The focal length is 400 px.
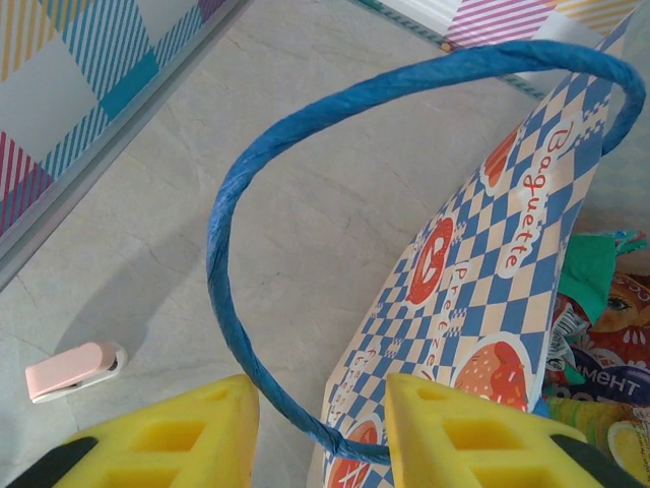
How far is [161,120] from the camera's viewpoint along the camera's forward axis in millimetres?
397

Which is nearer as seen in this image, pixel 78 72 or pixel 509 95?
pixel 78 72

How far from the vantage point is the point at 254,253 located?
0.366 metres

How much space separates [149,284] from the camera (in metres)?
0.346

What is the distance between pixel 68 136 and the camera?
1.294 ft

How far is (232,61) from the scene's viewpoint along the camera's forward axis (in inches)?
16.91

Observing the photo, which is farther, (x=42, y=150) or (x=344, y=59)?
(x=344, y=59)

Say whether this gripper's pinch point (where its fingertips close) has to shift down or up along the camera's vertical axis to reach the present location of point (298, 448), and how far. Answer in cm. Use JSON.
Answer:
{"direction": "down", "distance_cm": 12.8}

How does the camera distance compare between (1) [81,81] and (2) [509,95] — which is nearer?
(1) [81,81]

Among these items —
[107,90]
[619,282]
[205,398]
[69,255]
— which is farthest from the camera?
[107,90]

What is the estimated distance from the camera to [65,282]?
0.337 meters

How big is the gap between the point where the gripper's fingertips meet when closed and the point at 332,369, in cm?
25.9

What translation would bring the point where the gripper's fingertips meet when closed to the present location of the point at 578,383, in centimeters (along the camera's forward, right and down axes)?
(12.9, 14.5, 4.3)

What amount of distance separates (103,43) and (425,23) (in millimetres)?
363

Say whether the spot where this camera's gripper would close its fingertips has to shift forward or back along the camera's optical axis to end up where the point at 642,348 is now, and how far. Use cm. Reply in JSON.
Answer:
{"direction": "forward", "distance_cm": 14.4}

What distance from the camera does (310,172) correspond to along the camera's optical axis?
15.74 inches

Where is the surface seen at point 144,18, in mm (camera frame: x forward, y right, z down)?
(406, -179, -233)

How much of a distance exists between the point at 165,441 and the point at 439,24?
0.537 metres

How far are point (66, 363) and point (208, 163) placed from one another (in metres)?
0.209

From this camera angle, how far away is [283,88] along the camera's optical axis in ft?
1.402

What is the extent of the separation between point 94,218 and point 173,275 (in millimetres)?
90

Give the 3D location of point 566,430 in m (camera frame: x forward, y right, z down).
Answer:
(0.065, 0.041, 0.030)

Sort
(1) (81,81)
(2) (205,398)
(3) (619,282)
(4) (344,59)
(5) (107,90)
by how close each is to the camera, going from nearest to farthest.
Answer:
(2) (205,398)
(3) (619,282)
(1) (81,81)
(5) (107,90)
(4) (344,59)

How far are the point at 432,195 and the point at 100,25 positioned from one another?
353 mm

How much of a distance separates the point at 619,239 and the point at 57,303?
0.411 meters

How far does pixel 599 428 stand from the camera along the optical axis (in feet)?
0.644

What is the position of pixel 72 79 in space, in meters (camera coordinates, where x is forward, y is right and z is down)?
(0.364, -0.228, -0.153)
